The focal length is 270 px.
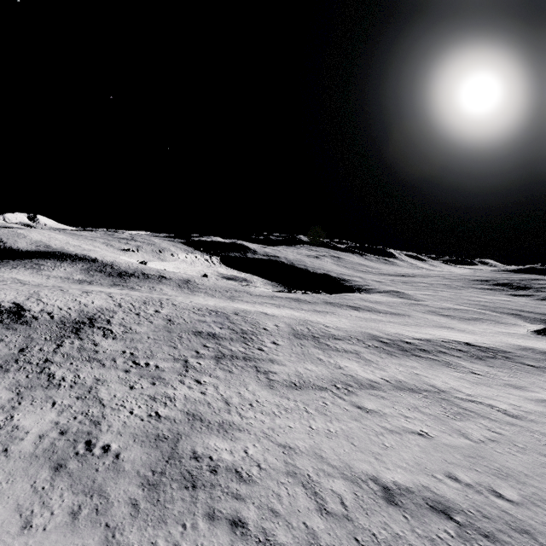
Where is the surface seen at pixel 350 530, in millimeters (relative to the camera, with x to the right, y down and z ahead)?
(2804, 9341, 9914)

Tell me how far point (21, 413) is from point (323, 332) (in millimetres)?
33535

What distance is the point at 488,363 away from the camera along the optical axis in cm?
3328

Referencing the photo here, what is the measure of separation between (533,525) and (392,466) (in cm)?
508

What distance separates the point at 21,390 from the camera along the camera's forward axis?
19.1 m

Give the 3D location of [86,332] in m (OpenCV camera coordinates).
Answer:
(-21.24, 6.76, 31.11)

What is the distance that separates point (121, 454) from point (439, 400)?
898 inches

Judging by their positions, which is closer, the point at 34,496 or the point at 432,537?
the point at 432,537

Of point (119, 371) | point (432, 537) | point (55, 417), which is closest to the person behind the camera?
point (432, 537)

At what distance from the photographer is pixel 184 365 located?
25.4m

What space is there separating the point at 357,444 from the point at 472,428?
8552 millimetres

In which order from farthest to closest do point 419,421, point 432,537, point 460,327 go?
point 460,327, point 419,421, point 432,537

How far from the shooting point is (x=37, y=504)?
10570mm

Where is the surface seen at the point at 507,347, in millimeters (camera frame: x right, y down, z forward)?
(34634, 11040, 40375)

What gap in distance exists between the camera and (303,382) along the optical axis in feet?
78.4

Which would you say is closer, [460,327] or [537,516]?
[537,516]

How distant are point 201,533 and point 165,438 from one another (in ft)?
21.4

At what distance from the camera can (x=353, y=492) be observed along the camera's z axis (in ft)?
38.4

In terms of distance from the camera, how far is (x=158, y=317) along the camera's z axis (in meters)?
38.8

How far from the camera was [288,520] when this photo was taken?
10203mm

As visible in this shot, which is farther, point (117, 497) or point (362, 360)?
point (362, 360)

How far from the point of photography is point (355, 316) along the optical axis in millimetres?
65812

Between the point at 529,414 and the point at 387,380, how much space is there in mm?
9971
